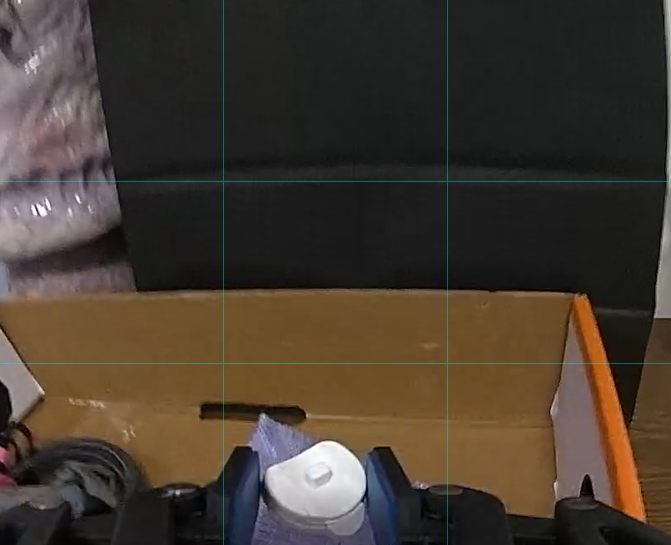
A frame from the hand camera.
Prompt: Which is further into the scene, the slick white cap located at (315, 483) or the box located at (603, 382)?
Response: The box is deeper.

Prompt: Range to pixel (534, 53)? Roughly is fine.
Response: 22 cm.

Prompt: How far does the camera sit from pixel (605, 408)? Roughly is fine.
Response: Close to 18 cm.

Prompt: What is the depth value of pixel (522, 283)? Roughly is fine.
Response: I'd say 26 cm.

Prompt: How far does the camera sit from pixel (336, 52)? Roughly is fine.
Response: Its depth is about 25 cm.

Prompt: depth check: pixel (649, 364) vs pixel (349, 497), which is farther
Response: Pixel (649, 364), it's more distant.

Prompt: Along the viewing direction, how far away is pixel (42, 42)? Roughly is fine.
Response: Around 28 cm.

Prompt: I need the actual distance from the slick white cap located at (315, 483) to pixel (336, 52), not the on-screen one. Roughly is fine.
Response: Looks like 19 cm.

